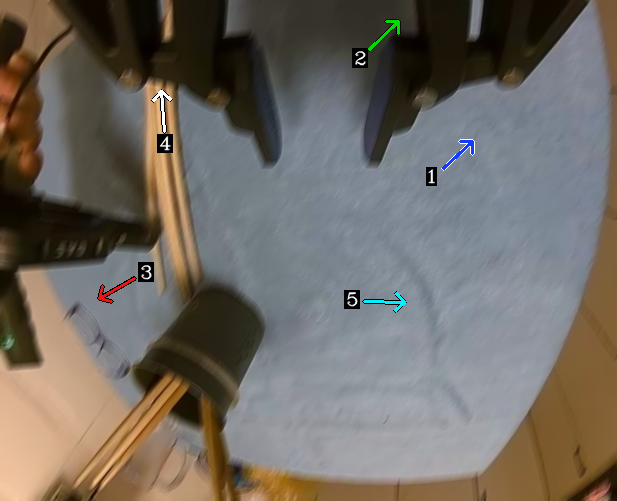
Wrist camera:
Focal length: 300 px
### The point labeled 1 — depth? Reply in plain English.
Close to 0.151 m.

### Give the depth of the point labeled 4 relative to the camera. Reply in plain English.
Roughly 0.171 m.

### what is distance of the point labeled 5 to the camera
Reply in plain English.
Somewhere near 0.215 m.

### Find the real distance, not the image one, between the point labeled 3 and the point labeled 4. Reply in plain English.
About 0.288 m.

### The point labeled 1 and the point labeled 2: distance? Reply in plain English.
They're about 0.086 m apart.

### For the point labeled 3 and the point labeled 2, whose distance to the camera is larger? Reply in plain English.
The point labeled 3 is further away.

